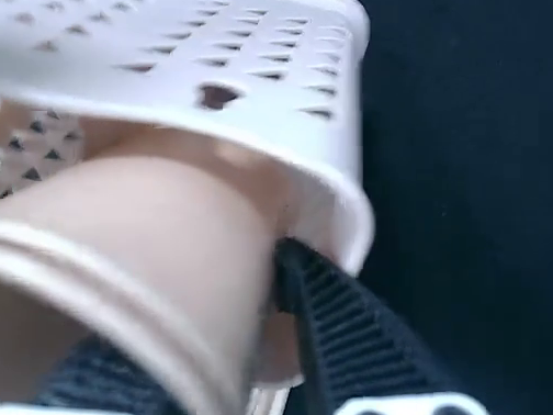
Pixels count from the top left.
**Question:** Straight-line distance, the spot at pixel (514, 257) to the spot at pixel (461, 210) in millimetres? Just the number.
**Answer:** 32

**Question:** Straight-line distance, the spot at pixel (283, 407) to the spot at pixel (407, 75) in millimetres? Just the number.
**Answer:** 178

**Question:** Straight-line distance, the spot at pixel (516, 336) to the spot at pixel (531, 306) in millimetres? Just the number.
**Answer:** 16

